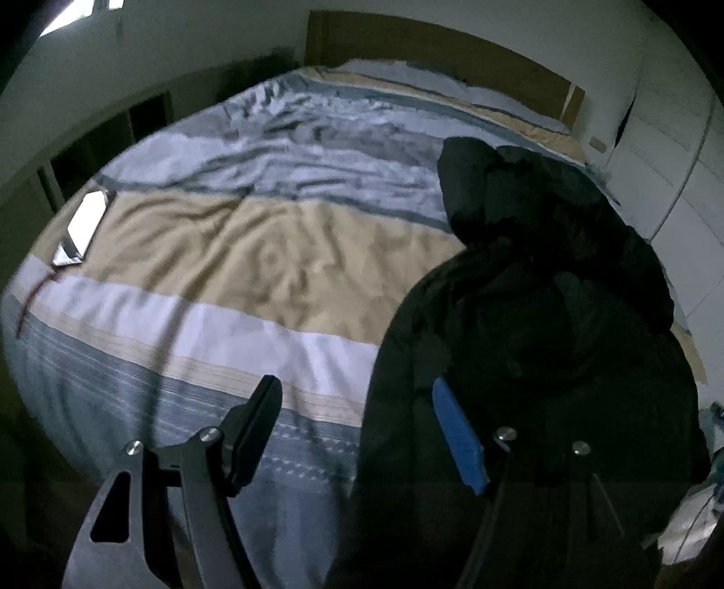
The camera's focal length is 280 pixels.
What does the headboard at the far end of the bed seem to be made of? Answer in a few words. It looks like wood.
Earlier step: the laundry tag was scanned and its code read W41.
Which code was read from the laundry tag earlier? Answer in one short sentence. The laundry tag's code was W41.
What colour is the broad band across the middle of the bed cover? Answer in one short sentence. The broad band is tan.
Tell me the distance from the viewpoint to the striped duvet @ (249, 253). about 271 mm
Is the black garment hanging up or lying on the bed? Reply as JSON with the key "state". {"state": "lying on the bed"}
